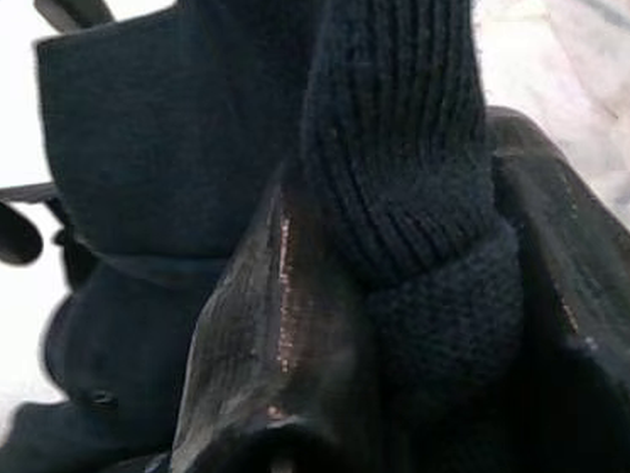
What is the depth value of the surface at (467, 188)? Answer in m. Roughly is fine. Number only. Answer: 0.06
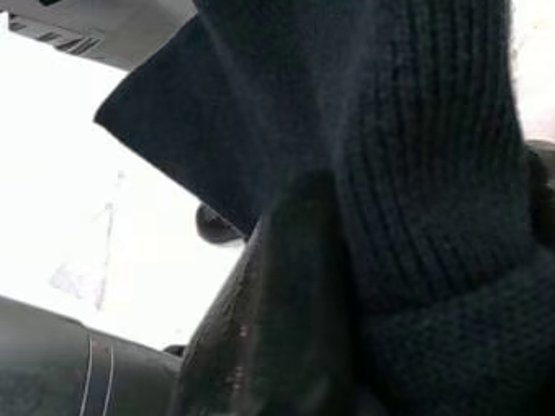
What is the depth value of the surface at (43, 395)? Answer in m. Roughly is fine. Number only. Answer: 0.32
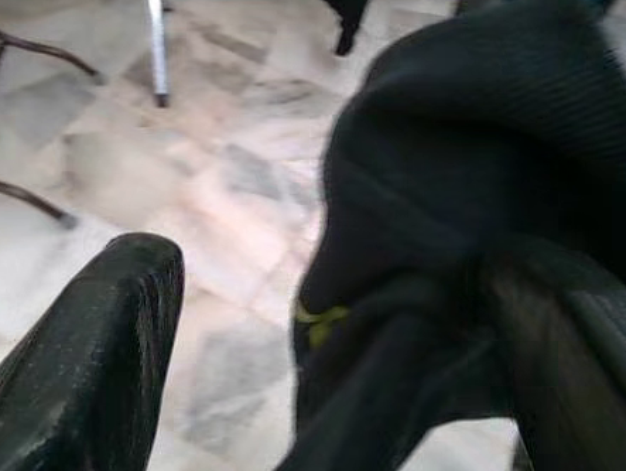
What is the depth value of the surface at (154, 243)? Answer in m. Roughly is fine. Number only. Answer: 0.09
